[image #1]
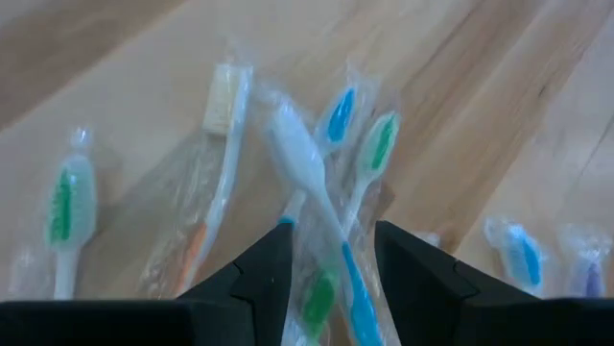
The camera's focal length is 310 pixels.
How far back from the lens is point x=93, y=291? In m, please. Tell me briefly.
In camera coordinates, point x=93, y=291 has a depth of 0.109 m.
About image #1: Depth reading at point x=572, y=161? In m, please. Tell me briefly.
Point x=572, y=161 appears at a camera distance of 0.192 m.
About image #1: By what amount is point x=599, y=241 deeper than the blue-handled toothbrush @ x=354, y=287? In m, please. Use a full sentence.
Point x=599, y=241 is farther from the camera than the blue-handled toothbrush @ x=354, y=287 by 0.057 m.
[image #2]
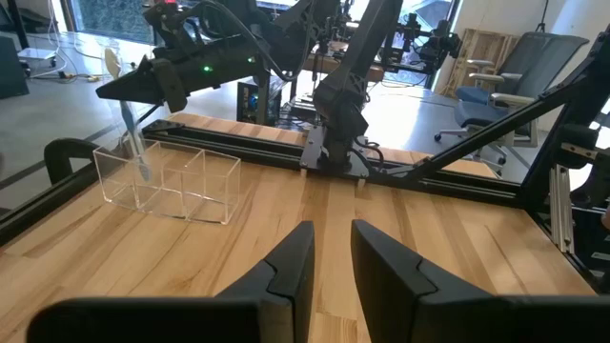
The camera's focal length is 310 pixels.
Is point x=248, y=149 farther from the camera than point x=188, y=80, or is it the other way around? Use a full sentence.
Of point x=248, y=149 and point x=188, y=80, the camera is farther from point x=248, y=149.
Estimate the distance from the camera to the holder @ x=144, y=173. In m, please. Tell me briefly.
The holder @ x=144, y=173 sits 0.418 m from the camera.
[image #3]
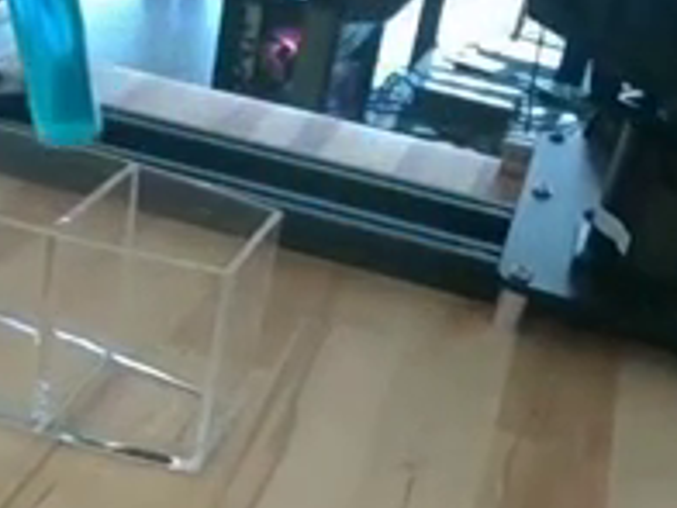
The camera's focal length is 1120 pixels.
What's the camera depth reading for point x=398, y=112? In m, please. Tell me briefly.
The depth of point x=398, y=112 is 2.645 m.
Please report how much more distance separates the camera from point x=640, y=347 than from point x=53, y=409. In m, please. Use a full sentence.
The difference in camera distance, point x=640, y=347 minus point x=53, y=409, is 0.123 m.
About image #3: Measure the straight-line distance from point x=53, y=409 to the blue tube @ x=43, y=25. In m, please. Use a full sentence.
The 3D distance between point x=53, y=409 and the blue tube @ x=43, y=25 comes to 0.133 m.
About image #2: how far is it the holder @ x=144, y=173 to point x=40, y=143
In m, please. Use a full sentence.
The vector from the holder @ x=144, y=173 to point x=40, y=143 has a length of 2.386 m.
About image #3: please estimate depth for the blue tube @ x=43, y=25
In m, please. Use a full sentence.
In camera coordinates, the blue tube @ x=43, y=25 has a depth of 0.346 m.
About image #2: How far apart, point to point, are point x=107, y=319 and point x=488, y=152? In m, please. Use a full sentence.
Point x=488, y=152 lies at a distance from point x=107, y=319 of about 3.335 m.
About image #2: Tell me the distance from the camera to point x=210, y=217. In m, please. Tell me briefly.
Point x=210, y=217 is at a depth of 0.434 m.
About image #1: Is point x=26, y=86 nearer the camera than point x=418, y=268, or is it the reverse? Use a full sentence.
Of point x=26, y=86 and point x=418, y=268, the shallower in depth is point x=418, y=268.
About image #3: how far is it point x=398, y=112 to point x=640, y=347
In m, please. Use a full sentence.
Measured point to point, point x=398, y=112 and point x=640, y=347 are 2.161 m apart.
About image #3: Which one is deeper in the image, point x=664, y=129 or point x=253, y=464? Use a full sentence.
Between point x=664, y=129 and point x=253, y=464, the one that lies farther from the camera is point x=664, y=129.
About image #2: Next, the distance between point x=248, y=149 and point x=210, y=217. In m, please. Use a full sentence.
In the real scene, point x=248, y=149 and point x=210, y=217 are separated by 0.203 m, point to point.
